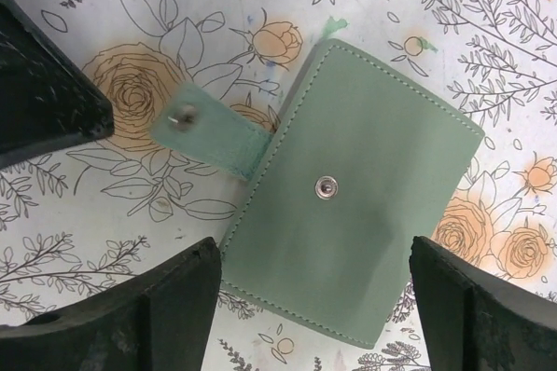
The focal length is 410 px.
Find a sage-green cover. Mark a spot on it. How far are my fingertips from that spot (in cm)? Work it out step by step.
Where the fingertips would meet: pixel (315, 247), depth ~ 14.9 cm
Sage-green cover: pixel (369, 132), depth ~ 15.4 cm
Forward = object depth - fingertip depth = 15.4 - 14.9 = 0.5 cm
Right of the fingertips ~ 2.1 cm
Down from the fingertips ~ -4.3 cm
Total distance = sqrt(forward**2 + right**2 + down**2) = sqrt(0.5**2 + 2.1**2 + (-4.3)**2) = 4.8 cm
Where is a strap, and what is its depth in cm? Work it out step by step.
Position in the image: (224, 141)
Edge pixels: (197, 160), (225, 106)
Size in the image = sqrt((225 - 197)**2 + (160 - 106)**2) = 61 px
Physical size ~ 2.3 cm
Depth = focal length * physical size / size in the image = 410 * 2.3 / 61 = 15.5 cm
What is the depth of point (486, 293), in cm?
9.1
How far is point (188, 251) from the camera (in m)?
0.127
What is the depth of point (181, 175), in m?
0.154
